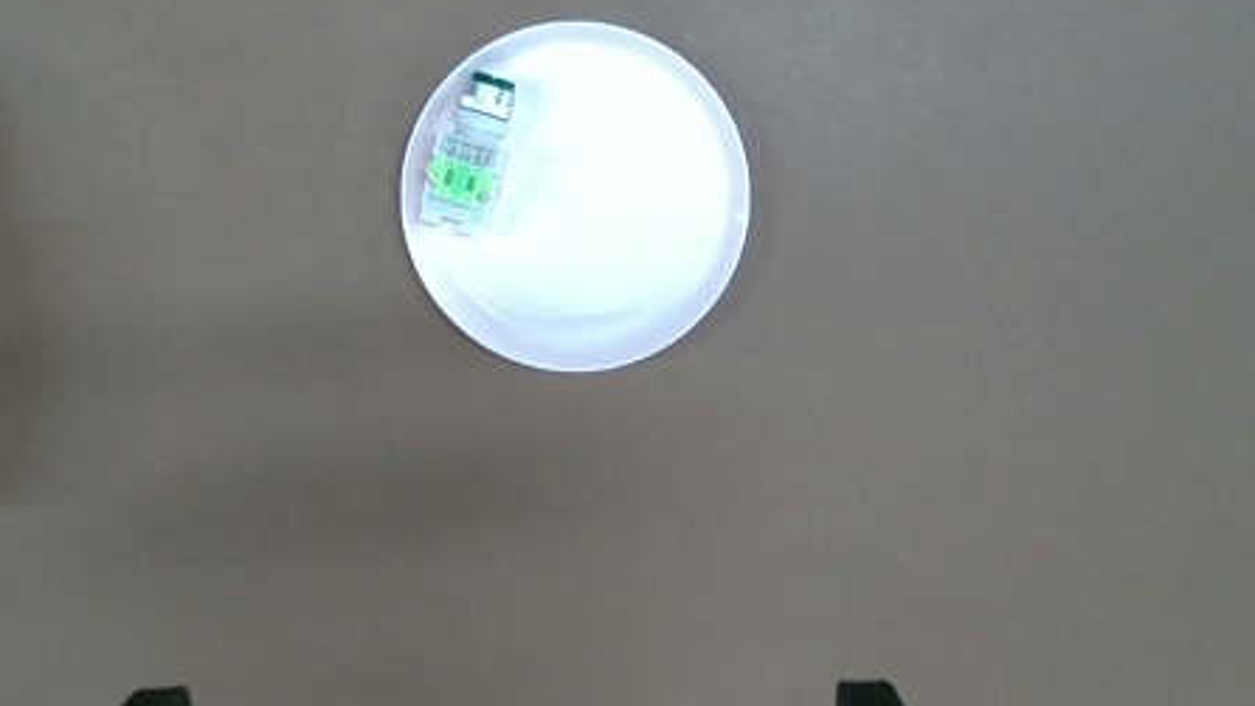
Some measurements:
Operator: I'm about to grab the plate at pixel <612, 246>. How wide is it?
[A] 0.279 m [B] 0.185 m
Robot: [B] 0.185 m
